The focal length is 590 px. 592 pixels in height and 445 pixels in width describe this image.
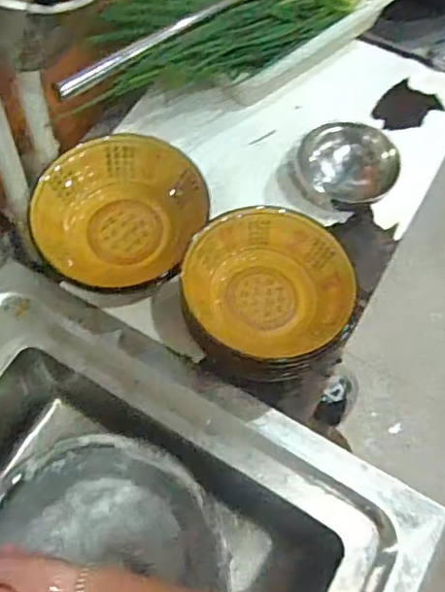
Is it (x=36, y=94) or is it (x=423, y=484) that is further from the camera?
(x=423, y=484)

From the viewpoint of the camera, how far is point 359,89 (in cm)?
83.8

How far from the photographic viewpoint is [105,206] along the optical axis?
69.2 cm

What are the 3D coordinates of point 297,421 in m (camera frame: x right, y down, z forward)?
(0.077, 0.132, 0.627)

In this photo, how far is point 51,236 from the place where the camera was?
0.650m

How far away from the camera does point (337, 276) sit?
2.034 feet

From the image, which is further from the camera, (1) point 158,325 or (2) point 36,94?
(1) point 158,325

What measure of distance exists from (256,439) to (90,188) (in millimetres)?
338

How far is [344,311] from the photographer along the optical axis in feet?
1.969

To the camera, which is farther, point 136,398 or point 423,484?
point 423,484

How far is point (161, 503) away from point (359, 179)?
462mm

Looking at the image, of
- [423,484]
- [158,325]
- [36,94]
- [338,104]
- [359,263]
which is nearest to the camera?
[36,94]

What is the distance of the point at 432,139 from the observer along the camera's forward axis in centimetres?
81.2

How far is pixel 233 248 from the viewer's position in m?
0.631

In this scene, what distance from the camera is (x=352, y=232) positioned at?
0.754 meters

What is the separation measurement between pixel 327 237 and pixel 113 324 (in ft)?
0.829

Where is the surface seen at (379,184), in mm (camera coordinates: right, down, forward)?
(183, -131, 724)

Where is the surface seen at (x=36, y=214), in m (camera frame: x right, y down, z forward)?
(-0.208, -0.091, 0.641)

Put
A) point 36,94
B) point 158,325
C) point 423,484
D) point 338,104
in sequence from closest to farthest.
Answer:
point 36,94 < point 158,325 < point 338,104 < point 423,484

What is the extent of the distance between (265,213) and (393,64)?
0.383 m

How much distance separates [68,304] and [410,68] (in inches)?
22.52

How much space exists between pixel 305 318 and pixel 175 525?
309 millimetres

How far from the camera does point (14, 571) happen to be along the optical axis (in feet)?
1.540
